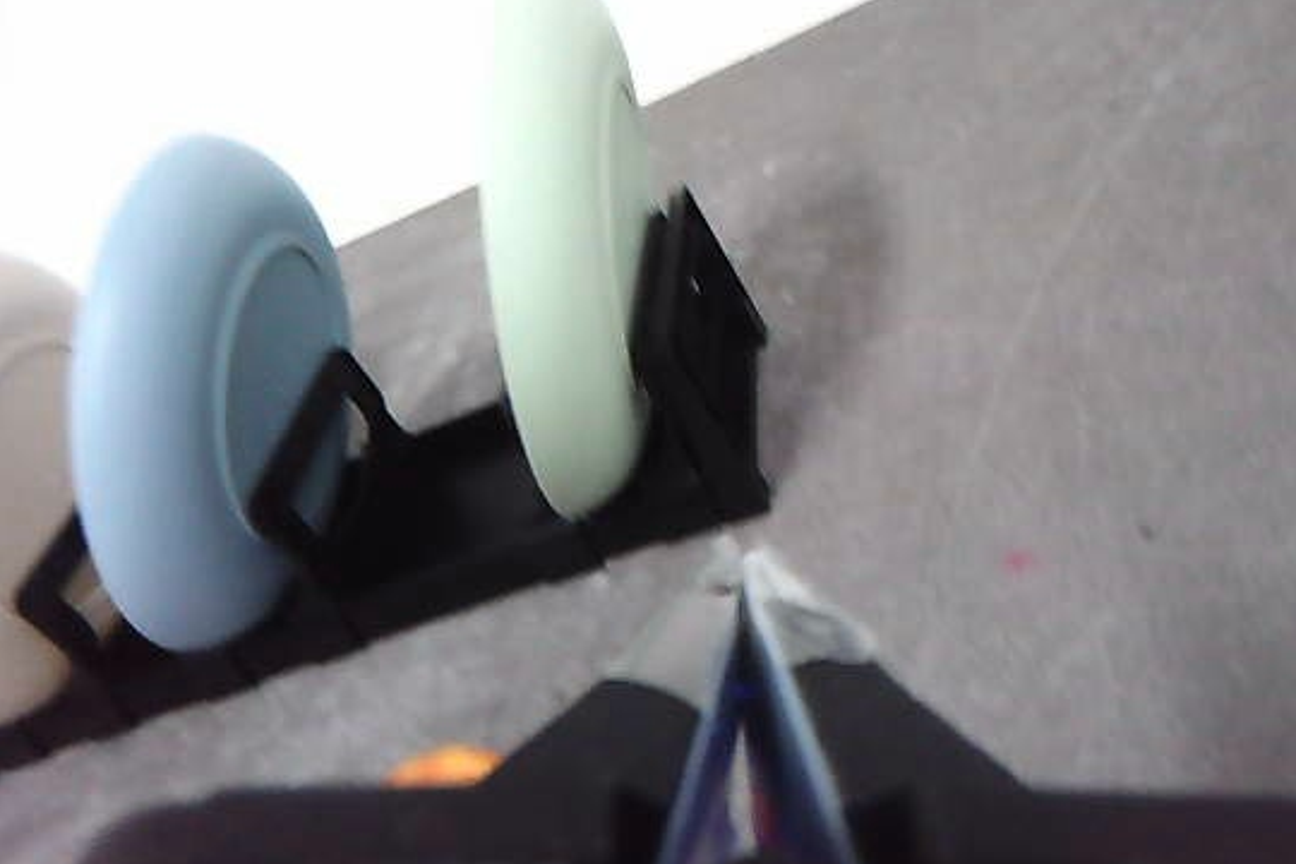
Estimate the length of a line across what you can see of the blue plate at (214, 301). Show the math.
Physical size ~ 18.0 cm
Edge pixels: (137, 630), (258, 155)
Size in the image = sqrt((258 - 137)**2 + (630 - 155)**2) = 490 px
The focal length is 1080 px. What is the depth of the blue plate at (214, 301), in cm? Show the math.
Depth = focal length * physical size / size in the image = 1080 * 18.0 / 490 = 39.7 cm
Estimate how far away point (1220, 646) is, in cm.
27.3
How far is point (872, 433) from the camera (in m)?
0.39
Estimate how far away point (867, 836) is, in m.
0.07
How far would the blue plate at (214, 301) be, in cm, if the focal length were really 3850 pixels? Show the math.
Depth = focal length * physical size / size in the image = 3850 * 18.0 / 490 = 141.4 cm
